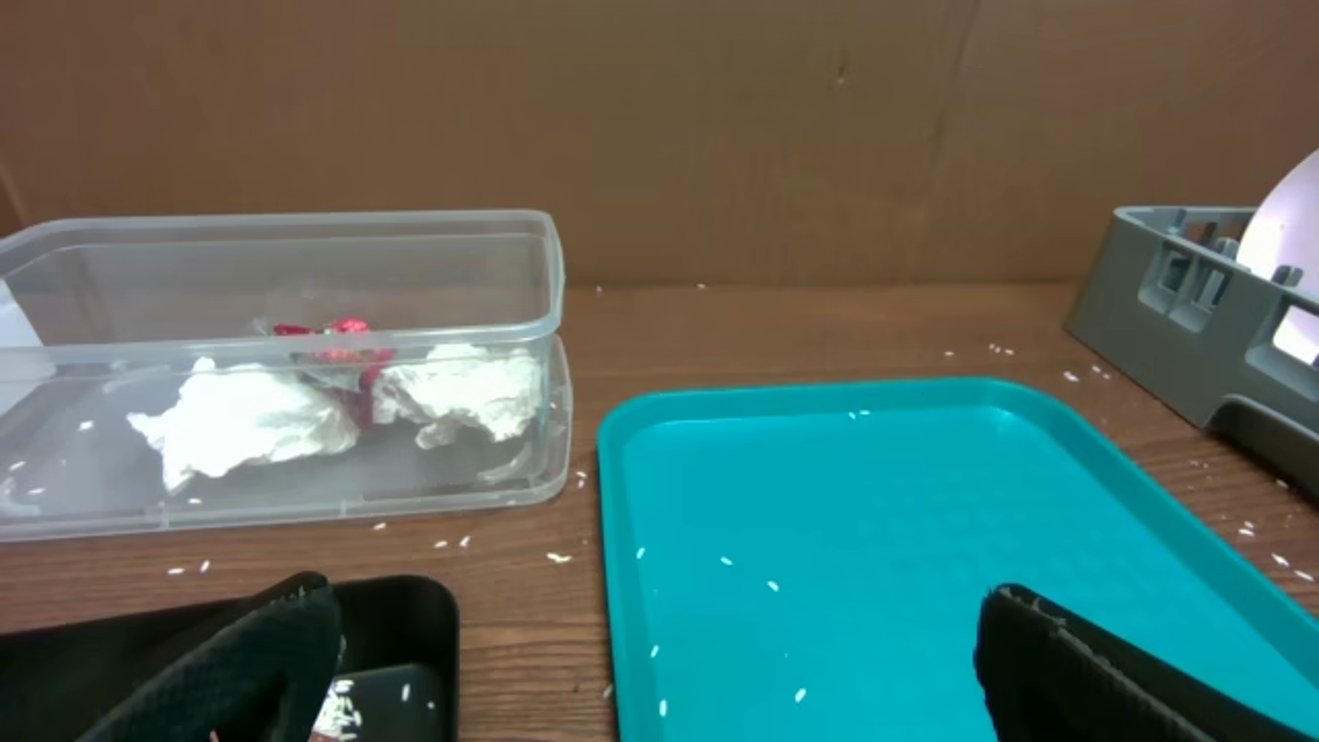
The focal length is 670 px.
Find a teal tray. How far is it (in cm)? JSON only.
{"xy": [891, 495], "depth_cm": 37.0}
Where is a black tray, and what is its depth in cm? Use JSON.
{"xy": [400, 609], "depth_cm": 25.7}
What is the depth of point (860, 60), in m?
0.544
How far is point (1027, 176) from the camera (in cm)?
61.4
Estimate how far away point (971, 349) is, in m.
0.537
